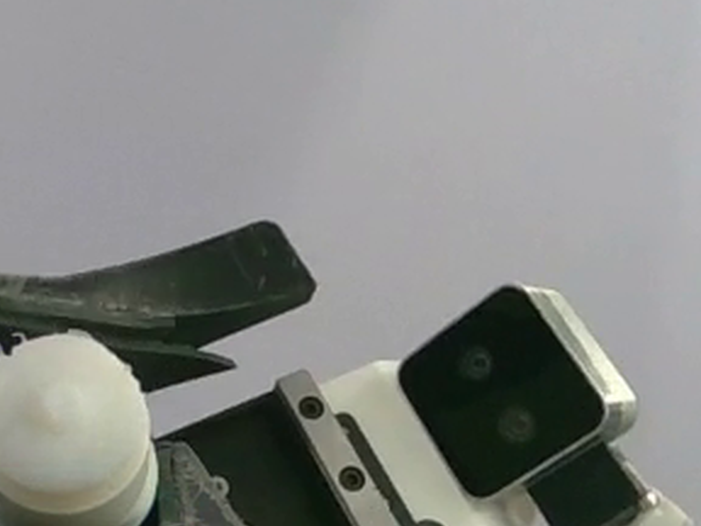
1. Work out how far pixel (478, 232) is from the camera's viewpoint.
~0.927 m.
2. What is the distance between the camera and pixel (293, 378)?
~0.266 m.
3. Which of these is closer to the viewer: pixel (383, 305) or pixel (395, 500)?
Pixel (395, 500).
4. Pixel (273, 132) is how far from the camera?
~0.882 m.
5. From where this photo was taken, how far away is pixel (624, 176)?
~0.950 m.
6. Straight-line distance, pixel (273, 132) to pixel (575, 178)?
~0.254 m.
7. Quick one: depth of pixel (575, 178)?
~0.942 m.
